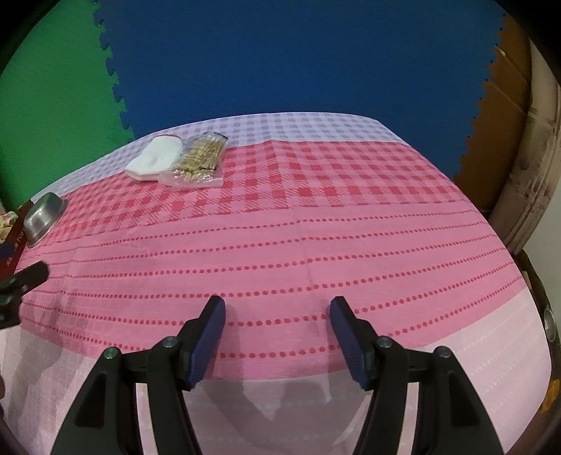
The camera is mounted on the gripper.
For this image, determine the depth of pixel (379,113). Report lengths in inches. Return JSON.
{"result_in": 15.9}

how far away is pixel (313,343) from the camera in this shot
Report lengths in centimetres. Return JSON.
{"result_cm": 11.7}

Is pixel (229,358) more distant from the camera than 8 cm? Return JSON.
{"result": true}

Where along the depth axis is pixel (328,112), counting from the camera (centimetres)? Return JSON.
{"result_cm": 40.4}

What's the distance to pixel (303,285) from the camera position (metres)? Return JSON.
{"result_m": 0.143}

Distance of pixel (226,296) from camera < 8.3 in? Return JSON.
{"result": true}

